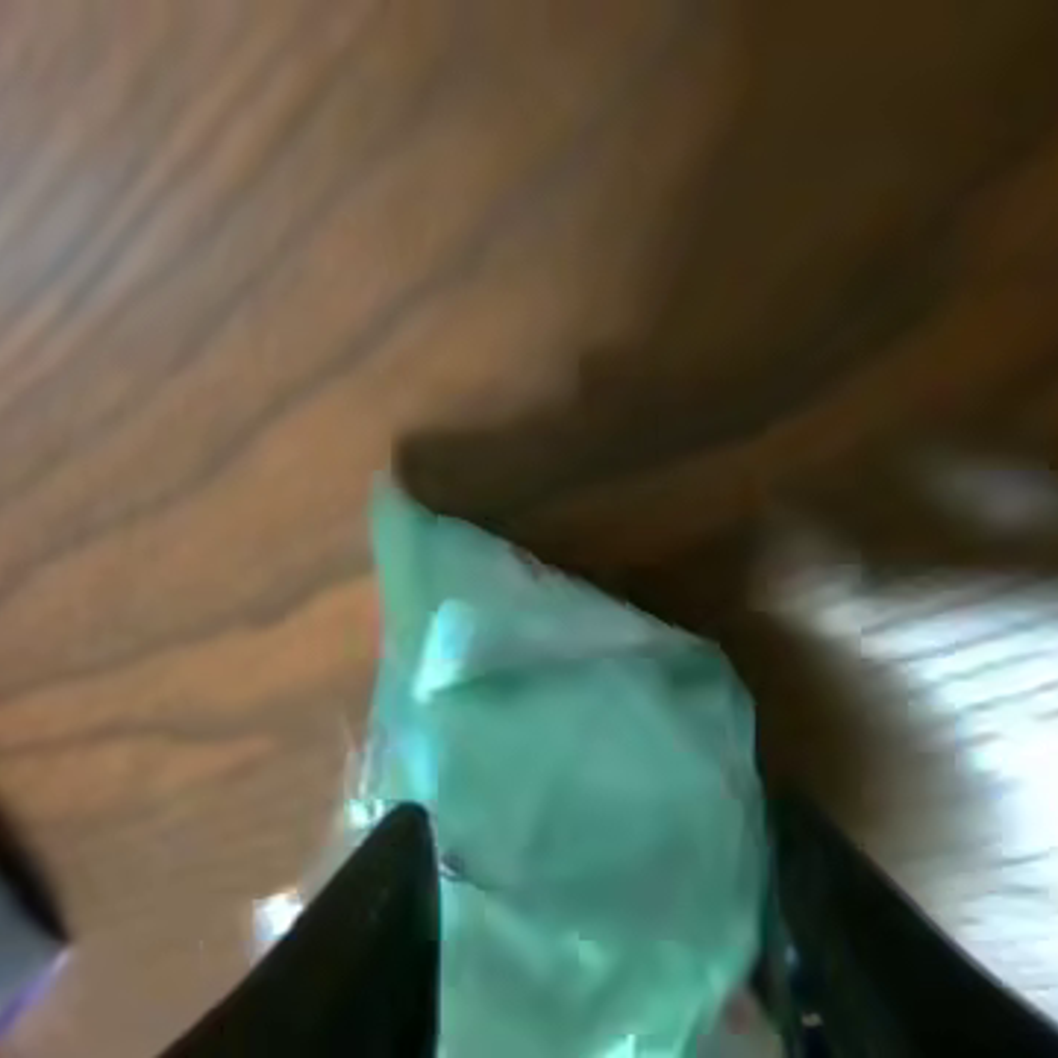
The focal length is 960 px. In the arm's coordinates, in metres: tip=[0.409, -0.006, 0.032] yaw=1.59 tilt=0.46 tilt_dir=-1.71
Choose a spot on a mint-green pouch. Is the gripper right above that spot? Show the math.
Mint-green pouch: pixel (562, 718)
Spot straight below the gripper: (616, 808)
Error right in the picture ≈ -0.010 m
Error up in the picture ≈ 0.005 m
Picture right, in the arm's axes = (cos(yaw), sin(yaw)) = (cos(1.59), sin(1.59)) = (-0.019, 1.000)
Picture up, in the arm's axes = (-sin(yaw), cos(yaw)) = (-1.000, -0.019)
Move = error right * picture right + error up * picture up = -0.010 * (-0.019, 1.000) + 0.005 * (-1.000, -0.019) = (-0.005, -0.010) m
Target = tip + move = (0.409, -0.006) + (-0.005, -0.010) = (0.404, -0.016) m
Distance to move = sqrt((-0.005)^2 + (-0.010)^2) = 0.011 m
Lined up (within 0.02 m)? 0.011 < 0.02, so yes
